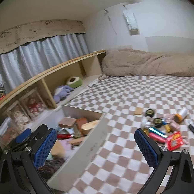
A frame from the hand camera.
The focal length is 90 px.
front-most of the surface at (152, 101), the surface at (163, 137): surface at (163, 137)
front-most of the checkered bed near (125, 95), the container near (83, 143): container
front-most of the surface at (105, 148), the surface at (63, 151): surface at (63, 151)
front-most of the surface at (153, 133), the surface at (90, 60): surface at (153, 133)
